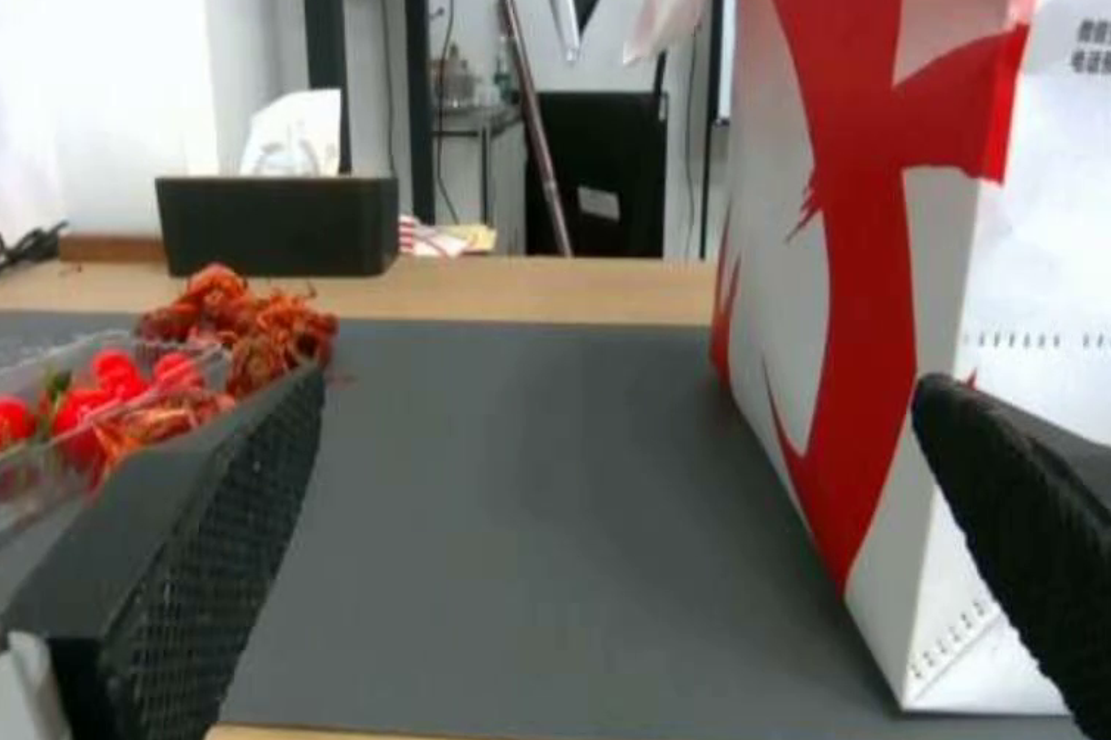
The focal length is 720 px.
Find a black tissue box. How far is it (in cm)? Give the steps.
Position in the image: (274, 227)
Endpoints: (161, 227), (397, 227)
Apparent size = 397 - 161 = 236 px
Actual size ≈ 24.4 cm
Distance from the camera = focal length × actual size / apparent size = 720 × 24.4 / 236 = 74.4 cm
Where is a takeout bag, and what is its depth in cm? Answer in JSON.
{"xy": [996, 92], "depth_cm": 19.1}
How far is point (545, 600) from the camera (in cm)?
29.2
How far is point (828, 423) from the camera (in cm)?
28.7
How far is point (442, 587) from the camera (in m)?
0.301
